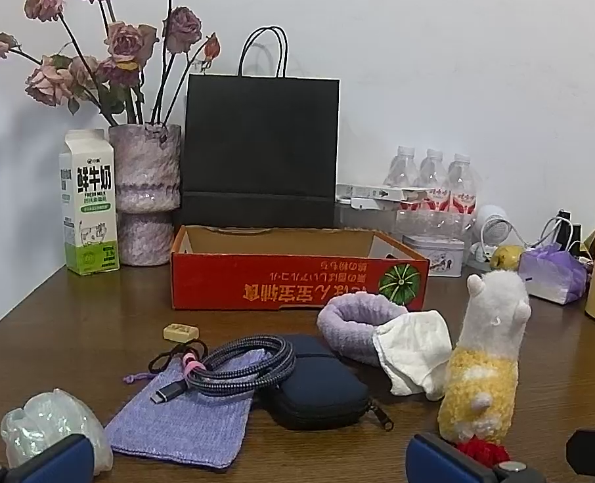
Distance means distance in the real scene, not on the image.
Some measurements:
> Tell me how far it is between the spot at pixel (308,329) and the spot at pixel (349,228).
Around 32 cm.
> What's the depth to the spot at pixel (327,140)?
80 cm.
> Out of the spot at pixel (308,329) and the spot at pixel (349,228), which is closer in?
Looks like the spot at pixel (308,329).
> what is distance of the spot at pixel (92,191) to the camera
It's roughly 71 cm from the lens.
> Tell me the distance from the camera to the spot at pixel (267,90).
About 78 cm.
